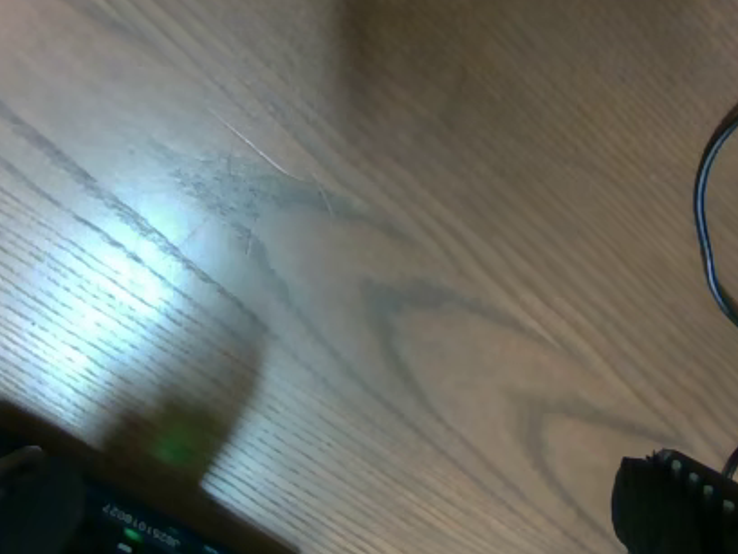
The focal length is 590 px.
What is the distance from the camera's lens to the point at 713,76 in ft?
0.94

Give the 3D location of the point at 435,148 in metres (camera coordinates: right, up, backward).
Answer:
(0.031, 0.061, -0.282)

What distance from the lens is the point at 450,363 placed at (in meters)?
0.32

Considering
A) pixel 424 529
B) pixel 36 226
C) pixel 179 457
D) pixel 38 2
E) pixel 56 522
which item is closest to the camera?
pixel 56 522

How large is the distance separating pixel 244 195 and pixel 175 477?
0.16m

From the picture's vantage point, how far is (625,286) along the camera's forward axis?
0.32 meters

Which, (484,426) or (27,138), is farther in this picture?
(484,426)

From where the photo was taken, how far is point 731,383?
0.34 m

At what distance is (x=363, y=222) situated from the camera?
28.8 centimetres

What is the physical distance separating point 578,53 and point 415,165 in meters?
0.09

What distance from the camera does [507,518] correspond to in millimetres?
353

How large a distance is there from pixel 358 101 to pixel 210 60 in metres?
0.07

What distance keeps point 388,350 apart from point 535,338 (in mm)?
80

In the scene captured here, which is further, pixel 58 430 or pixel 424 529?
pixel 424 529

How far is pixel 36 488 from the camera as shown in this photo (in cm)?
8.2

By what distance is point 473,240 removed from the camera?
29.8cm

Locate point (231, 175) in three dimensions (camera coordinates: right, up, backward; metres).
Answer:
(-0.065, 0.048, -0.274)

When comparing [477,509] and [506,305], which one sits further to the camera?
[477,509]

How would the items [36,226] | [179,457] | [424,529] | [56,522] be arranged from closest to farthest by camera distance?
[56,522] → [36,226] → [179,457] → [424,529]

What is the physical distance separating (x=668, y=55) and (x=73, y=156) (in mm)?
283

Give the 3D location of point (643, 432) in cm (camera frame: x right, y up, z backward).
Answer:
(16.0, -9.1, -34.6)

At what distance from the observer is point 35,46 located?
0.813 ft

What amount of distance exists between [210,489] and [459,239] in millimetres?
195
